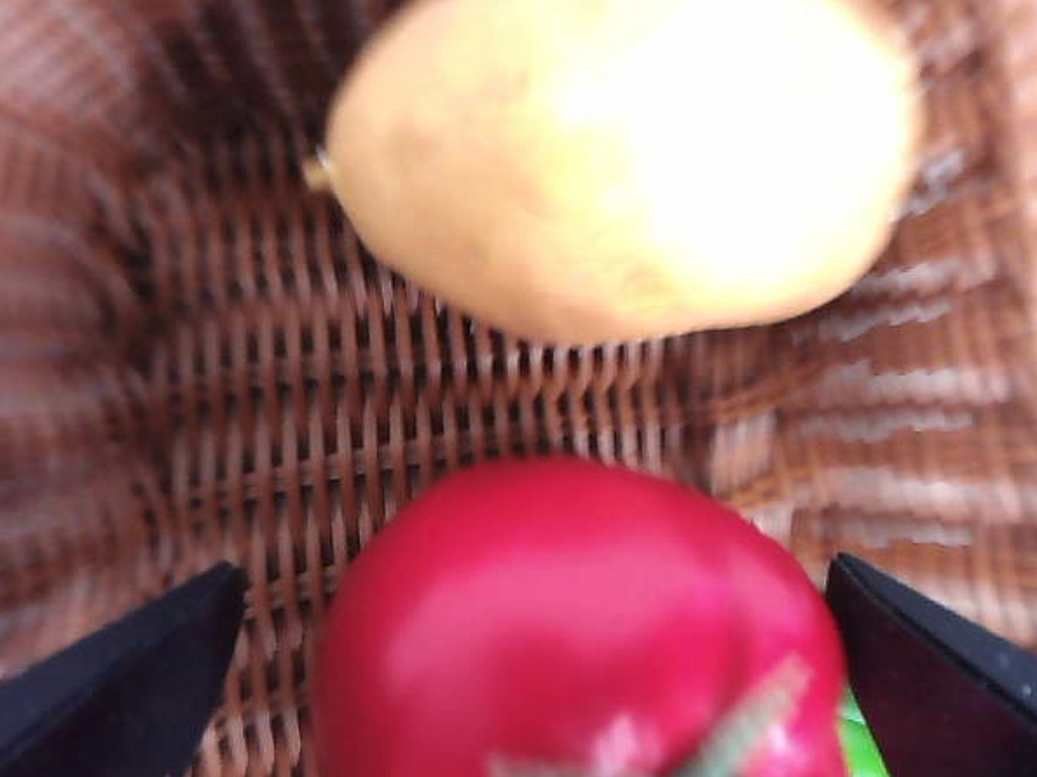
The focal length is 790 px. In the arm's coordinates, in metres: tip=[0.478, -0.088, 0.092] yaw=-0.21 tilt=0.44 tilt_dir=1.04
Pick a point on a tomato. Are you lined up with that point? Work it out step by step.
Tomato: pixel (578, 641)
Going straight down, the gripper lands at: (545, 581)
Offset right in the image ≈ -0.001 m
Offset up in the image ≈ -0.002 m
Image right, in the arm's axes = (cos(yaw), sin(yaw)) = (cos(-0.21), sin(-0.21)) = (0.978, -0.208)
Image up, in the arm's axes = (-sin(yaw), cos(yaw)) = (0.208, 0.978)
Move = offset right * image right + offset up * image up = -0.001 * (0.978, -0.208) + (-0.002) * (0.208, 0.978) = (-0.001, -0.002) m
Target = tip + move = (0.478, -0.088) + (-0.001, -0.002) = (0.477, -0.090) m
Distance to move = sqrt((-0.001)^2 + (-0.002)^2) = 0.002 m
Lined up (within 0.02 m)? 0.002 < 0.02, so yes
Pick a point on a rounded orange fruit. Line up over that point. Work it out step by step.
Rounded orange fruit: pixel (622, 145)
Going straight down, the gripper lands at: (545, 581)
Offset right in the image ≈ 0.008 m
Offset up in the image ≈ 0.062 m
Image right, in the arm's axes = (cos(yaw), sin(yaw)) = (cos(-0.21), sin(-0.21)) = (0.978, -0.208)
Image up, in the arm's axes = (-sin(yaw), cos(yaw)) = (0.208, 0.978)
Move = offset right * image right + offset up * image up = 0.008 * (0.978, -0.208) + 0.062 * (0.208, 0.978) = (0.021, 0.059) m
Target = tip + move = (0.478, -0.088) + (0.021, 0.059) = (0.499, -0.029) m
Distance to move = sqrt(0.021^2 + 0.059^2) = 0.063 m
Lined up before the move (within 0.02 m)? 0.063 >= 0.02, so no
